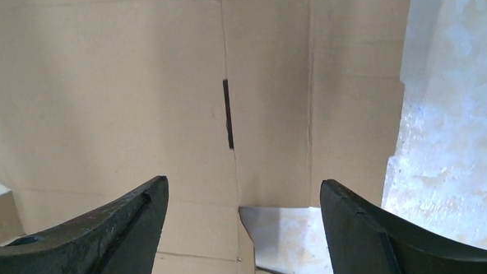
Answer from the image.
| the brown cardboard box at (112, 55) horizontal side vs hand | left |
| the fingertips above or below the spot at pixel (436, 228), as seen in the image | above |
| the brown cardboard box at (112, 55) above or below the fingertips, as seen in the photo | above |
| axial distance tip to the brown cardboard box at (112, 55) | 15.4 cm |
